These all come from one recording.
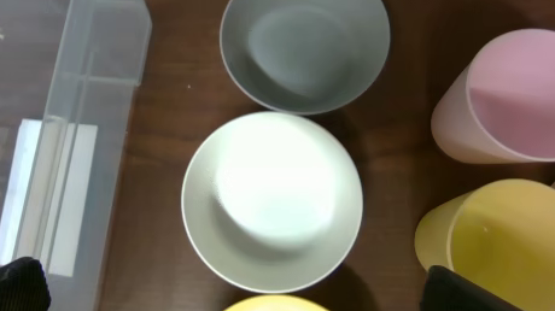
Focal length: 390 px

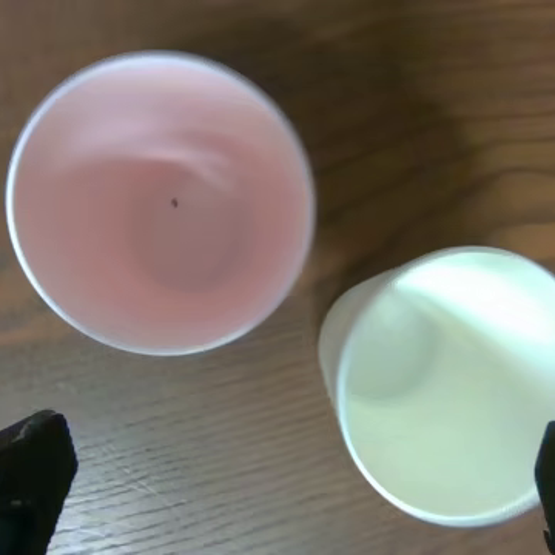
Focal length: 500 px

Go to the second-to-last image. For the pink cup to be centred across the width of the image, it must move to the left.
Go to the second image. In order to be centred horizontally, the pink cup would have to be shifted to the right.
